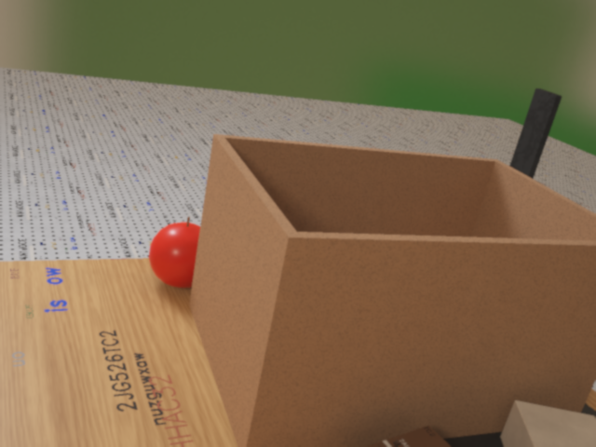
<question>Using depth, how far is pixel (507,216) from pixel (82,228)?</question>
<answer>Pixel (507,216) and pixel (82,228) are 79.0 in apart.</answer>
<question>How much distance separates the camera from pixel (507,216)?</question>
<answer>The distance from the camera to pixel (507,216) is 24.0 in.</answer>
<question>Given pixel (82,228) and pixel (513,235), return the one farther from the camera.</question>
<answer>Of pixel (82,228) and pixel (513,235), the more remote from the camera is pixel (82,228).</answer>
<question>Distance of pixel (137,304) from the lens?</question>
<answer>The distance from the camera to pixel (137,304) comes out to 22.7 in.</answer>
